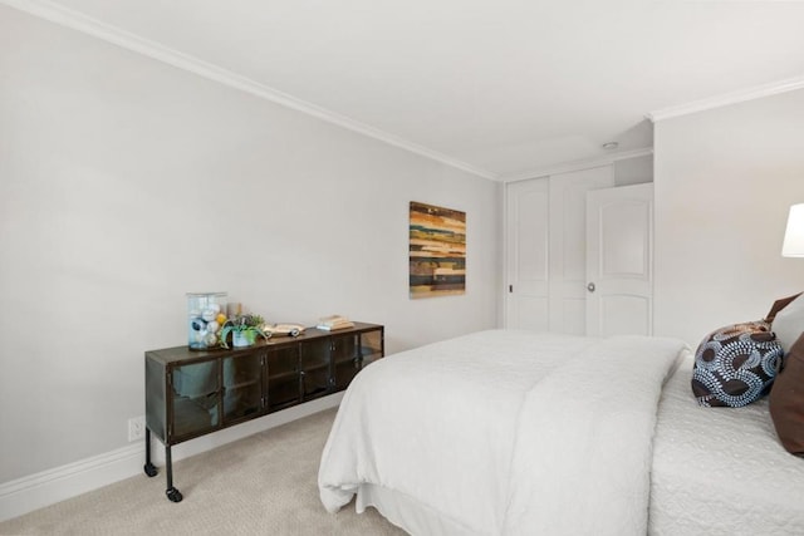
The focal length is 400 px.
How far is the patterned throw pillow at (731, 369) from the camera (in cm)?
131.2
